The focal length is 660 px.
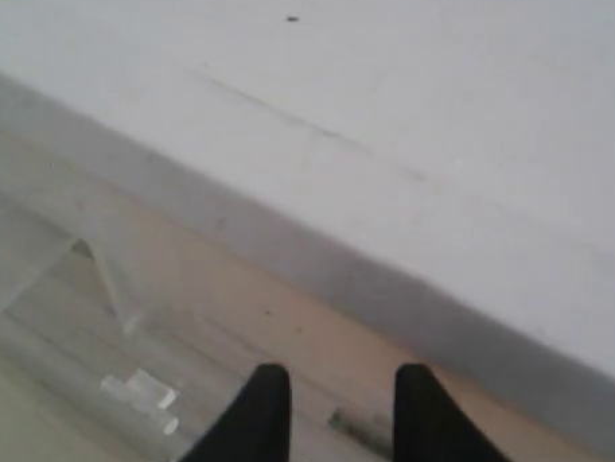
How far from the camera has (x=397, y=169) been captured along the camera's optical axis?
10.1 cm

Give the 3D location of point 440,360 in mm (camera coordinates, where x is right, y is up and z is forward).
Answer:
(20, -19, 96)

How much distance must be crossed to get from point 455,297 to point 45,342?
31.4 cm

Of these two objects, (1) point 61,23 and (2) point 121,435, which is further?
(2) point 121,435

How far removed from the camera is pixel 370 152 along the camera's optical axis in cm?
10.3

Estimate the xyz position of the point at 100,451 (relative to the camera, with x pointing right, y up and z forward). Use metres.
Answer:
(-0.097, -0.104, 0.321)

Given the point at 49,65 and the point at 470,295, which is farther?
the point at 49,65

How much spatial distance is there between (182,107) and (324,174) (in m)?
0.029

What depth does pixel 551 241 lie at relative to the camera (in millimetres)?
90

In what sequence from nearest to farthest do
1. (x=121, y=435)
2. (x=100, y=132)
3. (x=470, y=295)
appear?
(x=470, y=295), (x=100, y=132), (x=121, y=435)

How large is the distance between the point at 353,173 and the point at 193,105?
0.031 m

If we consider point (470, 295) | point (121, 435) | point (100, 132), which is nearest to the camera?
point (470, 295)

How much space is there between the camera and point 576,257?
88 mm

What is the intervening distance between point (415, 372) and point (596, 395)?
0.034m

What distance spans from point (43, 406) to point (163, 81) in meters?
0.267

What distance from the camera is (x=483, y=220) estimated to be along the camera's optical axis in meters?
0.093

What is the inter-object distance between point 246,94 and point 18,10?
0.053m

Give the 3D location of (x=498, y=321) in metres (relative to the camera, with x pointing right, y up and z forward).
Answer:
(0.025, -0.012, 0.084)

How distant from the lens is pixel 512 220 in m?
0.092

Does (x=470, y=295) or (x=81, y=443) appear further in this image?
(x=81, y=443)

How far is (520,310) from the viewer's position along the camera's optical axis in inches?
3.30

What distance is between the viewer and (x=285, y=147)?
10.5 centimetres

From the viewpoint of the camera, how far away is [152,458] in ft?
1.030
